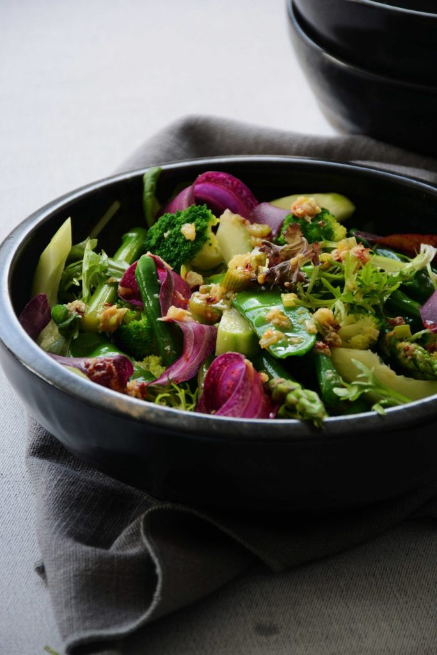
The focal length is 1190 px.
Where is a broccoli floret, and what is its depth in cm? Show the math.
Location: (185, 238)
Endpoints: (146, 235), (217, 242)
Apparent size = sqrt((217 - 146)^2 + (242 - 235)^2) = 71 px
Physical size: about 4.0 cm
Distance from the camera = focal length * physical size / apparent size = 1190 * 4.0 / 71 = 67.0 cm
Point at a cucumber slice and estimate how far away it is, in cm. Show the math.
Location: (52, 264)
Endpoints: (49, 304), (67, 218)
Apparent size = sqrt((67 - 49)^2 + (304 - 218)^2) = 88 px
Physical size: about 5.0 cm
Distance from the camera = focal length * physical size / apparent size = 1190 * 5.0 / 88 = 67.6 cm
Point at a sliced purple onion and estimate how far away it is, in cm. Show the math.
Location: (102, 370)
Endpoints: (50, 356), (130, 375)
Apparent size = sqrt((130 - 50)^2 + (375 - 356)^2) = 82 px
Physical size: about 4.1 cm
Distance from the camera = focal length * physical size / apparent size = 1190 * 4.1 / 82 = 59.5 cm
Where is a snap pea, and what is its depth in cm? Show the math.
Location: (155, 309)
Endpoints: (140, 257), (170, 363)
Apparent size = sqrt((170 - 140)^2 + (363 - 257)^2) = 110 px
Physical size: about 5.8 cm
Distance from the camera = focal length * physical size / apparent size = 1190 * 5.8 / 110 = 62.7 cm
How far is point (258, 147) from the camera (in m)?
0.853
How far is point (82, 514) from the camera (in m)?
0.598
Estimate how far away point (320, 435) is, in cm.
53.0
